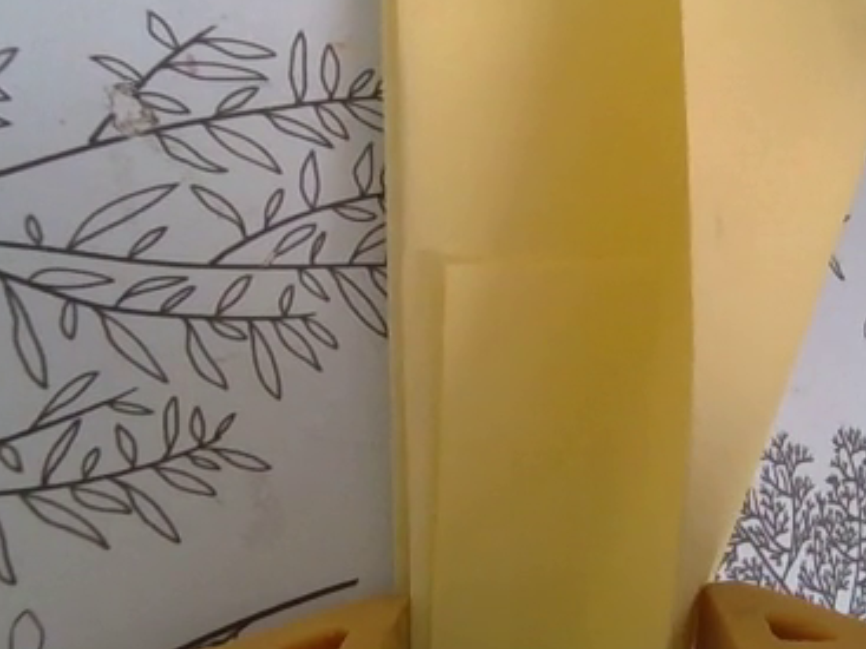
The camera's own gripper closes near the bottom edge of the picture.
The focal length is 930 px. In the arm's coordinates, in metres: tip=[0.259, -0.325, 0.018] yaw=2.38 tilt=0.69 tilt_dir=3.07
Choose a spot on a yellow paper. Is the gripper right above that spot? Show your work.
Yellow paper: at (548, 194)
Spot straight below the gripper: (530, 618)
Offset right in the image ≈ 0.002 m
Offset up in the image ≈ 0.045 m
Image right, in the arm's axes = (cos(yaw), sin(yaw)) = (cos(2.38), sin(2.38)) = (-0.724, 0.690)
Image up, in the arm's axes = (-sin(yaw), cos(yaw)) = (-0.690, -0.724)
Move = offset right × image right + offset up × image up = 0.002 × (-0.724, 0.690) + 0.045 × (-0.690, -0.724) = (-0.032, -0.031) m
Goal = tip + move = (0.259, -0.325) + (-0.032, -0.031) = (0.227, -0.356) m
Distance to move = √((-0.032)² + (-0.031)²) = 0.045 m
Lined up (within 0.02 m)? 0.045 ≥ 0.02, so no
